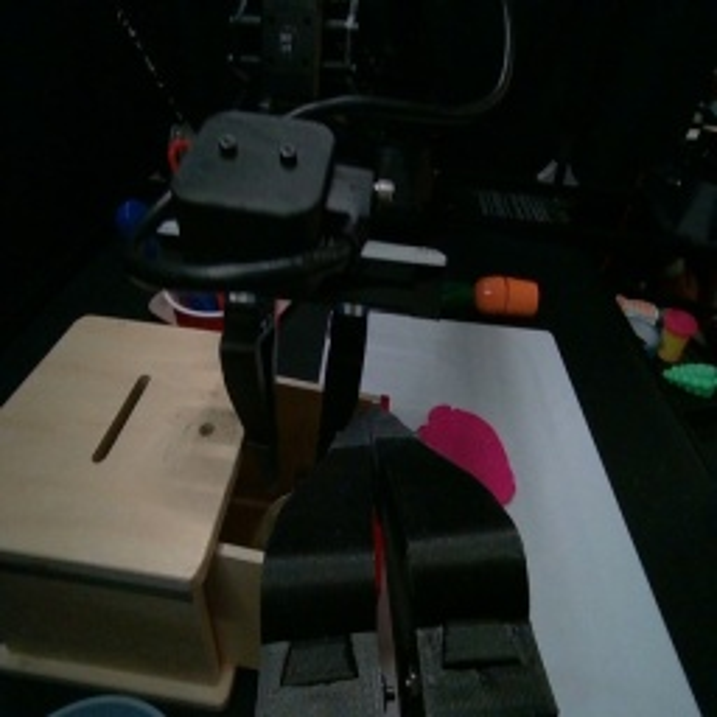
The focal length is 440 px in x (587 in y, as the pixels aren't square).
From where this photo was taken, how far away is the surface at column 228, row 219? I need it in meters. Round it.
About 0.13 meters from the camera.
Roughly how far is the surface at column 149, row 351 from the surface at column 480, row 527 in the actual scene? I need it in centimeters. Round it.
They're about 22 centimeters apart.
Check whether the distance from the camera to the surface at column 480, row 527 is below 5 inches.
Yes
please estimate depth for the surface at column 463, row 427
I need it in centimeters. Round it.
I'd say 35 centimeters.
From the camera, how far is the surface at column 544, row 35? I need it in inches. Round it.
The depth is 22 inches.
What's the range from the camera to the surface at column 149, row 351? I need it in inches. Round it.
About 10 inches.
